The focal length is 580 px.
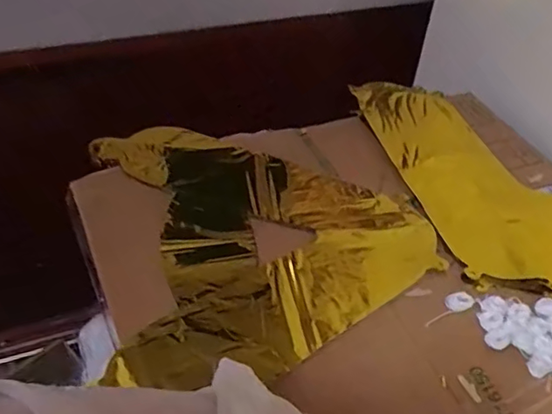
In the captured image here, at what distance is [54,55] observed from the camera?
943 millimetres

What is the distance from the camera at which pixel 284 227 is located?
630mm

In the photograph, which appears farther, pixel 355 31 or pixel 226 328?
pixel 355 31

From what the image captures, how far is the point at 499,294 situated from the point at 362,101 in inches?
13.37

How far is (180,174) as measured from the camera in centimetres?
68.3

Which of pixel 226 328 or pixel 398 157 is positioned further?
pixel 398 157

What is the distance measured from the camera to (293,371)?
51.1cm

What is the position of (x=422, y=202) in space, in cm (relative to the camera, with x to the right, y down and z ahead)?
(17.3, -0.6, 68.9)

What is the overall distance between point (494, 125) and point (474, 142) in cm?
4.9

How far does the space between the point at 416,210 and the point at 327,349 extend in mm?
216

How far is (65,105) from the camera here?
1057mm

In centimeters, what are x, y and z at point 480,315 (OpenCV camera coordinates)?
(19.5, 10.3, 55.5)

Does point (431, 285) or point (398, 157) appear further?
point (398, 157)

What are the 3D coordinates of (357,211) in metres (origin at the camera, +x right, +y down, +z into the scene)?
(0.090, 0.005, 0.644)

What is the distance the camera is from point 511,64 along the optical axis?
1052mm

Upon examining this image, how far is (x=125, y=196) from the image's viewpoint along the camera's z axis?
26.33 inches

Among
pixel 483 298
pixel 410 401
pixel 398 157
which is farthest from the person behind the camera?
pixel 398 157

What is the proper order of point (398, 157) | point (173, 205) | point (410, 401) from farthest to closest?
point (398, 157) > point (173, 205) > point (410, 401)

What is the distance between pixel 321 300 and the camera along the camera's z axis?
0.561 m

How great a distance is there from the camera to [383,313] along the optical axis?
558 mm

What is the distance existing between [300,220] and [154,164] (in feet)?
0.635

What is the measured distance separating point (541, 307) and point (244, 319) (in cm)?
28.9

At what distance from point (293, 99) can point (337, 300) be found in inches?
27.43
